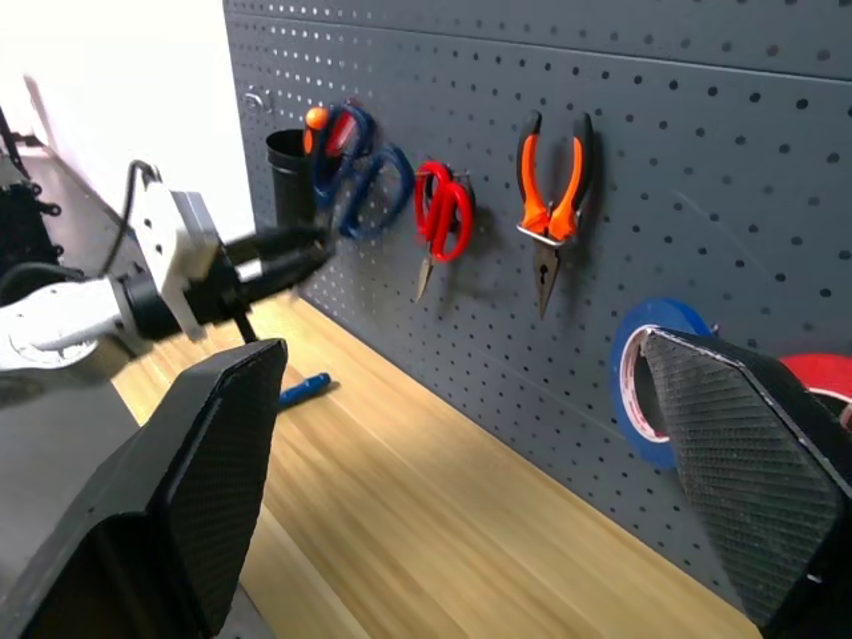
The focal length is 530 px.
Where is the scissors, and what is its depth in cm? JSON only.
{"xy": [442, 199], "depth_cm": 46.8}
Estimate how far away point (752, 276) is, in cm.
33.8
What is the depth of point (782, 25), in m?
0.283
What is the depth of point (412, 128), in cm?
52.0
